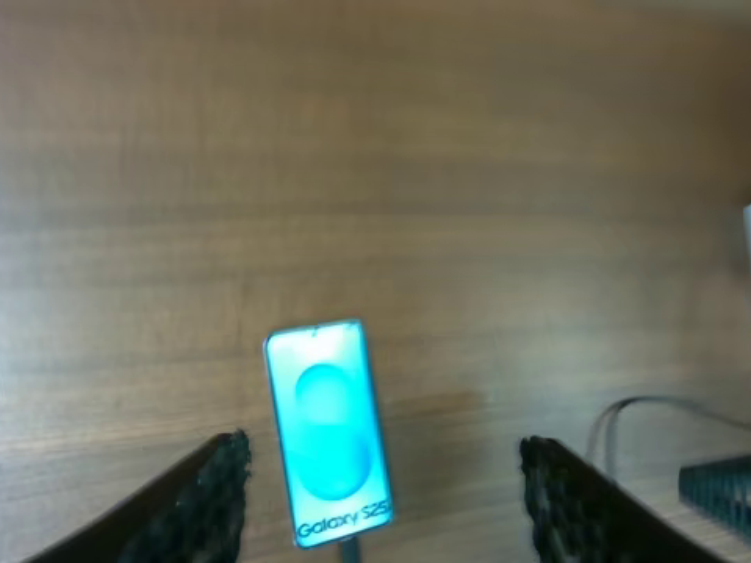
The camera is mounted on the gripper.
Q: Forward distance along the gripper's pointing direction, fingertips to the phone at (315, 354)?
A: 0.225 metres
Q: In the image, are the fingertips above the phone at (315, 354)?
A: no
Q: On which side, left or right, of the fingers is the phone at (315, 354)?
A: left
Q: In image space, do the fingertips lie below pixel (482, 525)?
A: no
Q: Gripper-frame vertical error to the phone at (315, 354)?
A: down by 0.128 metres
